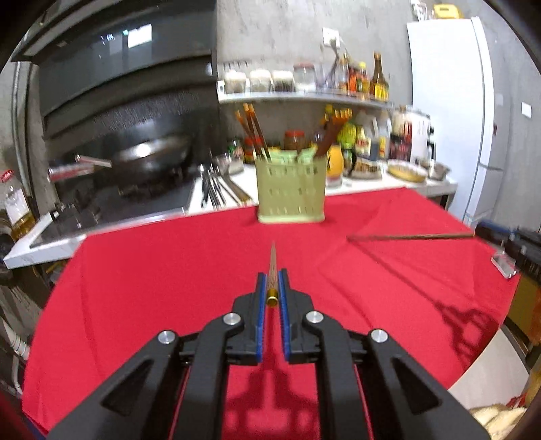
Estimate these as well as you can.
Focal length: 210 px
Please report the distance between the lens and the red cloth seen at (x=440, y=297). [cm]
22.8 cm.

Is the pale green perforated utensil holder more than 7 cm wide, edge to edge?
Yes.

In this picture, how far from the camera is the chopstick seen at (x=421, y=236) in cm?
35.6 cm.

